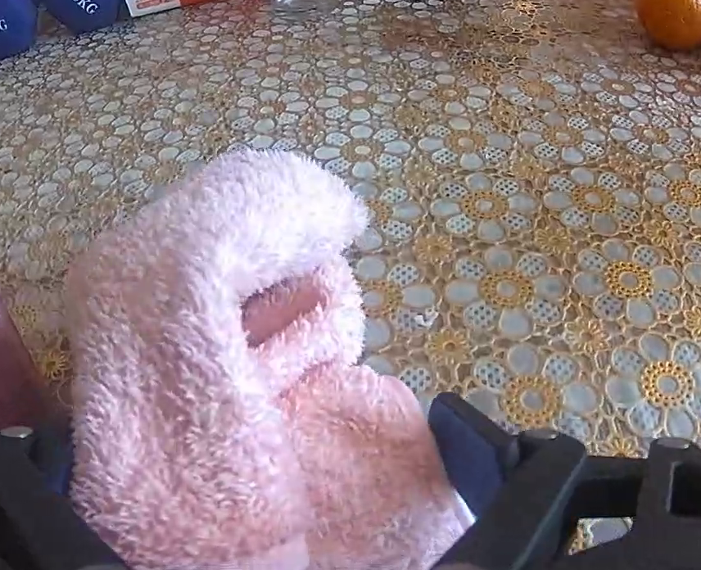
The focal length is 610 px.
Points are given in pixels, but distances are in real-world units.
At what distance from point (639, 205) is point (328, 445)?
19.6 centimetres

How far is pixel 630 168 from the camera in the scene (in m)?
0.255

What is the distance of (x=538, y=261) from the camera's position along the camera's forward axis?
223mm

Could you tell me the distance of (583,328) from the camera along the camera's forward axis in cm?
20.1

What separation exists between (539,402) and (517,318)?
1.34 inches

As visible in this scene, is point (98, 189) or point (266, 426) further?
point (98, 189)

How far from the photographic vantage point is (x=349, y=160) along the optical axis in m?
0.275

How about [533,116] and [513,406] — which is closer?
[513,406]

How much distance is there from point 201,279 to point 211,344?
0.013m

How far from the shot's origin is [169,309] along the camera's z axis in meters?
0.105

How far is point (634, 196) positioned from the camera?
243 millimetres

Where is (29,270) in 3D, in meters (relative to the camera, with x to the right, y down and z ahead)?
(-0.142, -0.006, 0.244)

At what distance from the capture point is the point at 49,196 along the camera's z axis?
0.915 feet

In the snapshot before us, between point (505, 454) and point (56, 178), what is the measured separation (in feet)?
0.913

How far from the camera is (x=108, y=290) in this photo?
10.8 centimetres

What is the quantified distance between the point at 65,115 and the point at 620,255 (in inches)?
12.42

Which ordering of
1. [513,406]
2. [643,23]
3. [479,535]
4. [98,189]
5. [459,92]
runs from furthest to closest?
[643,23], [459,92], [98,189], [513,406], [479,535]

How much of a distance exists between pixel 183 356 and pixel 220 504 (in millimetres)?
26

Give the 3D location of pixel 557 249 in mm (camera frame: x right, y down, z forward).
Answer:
(80, -13, 226)

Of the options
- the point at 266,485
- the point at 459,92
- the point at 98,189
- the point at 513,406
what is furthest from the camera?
the point at 459,92

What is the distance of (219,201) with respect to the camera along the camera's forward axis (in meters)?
0.122

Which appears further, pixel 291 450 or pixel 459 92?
pixel 459 92

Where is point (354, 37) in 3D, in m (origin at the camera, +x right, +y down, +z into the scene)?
(0.005, -0.155, 0.361)
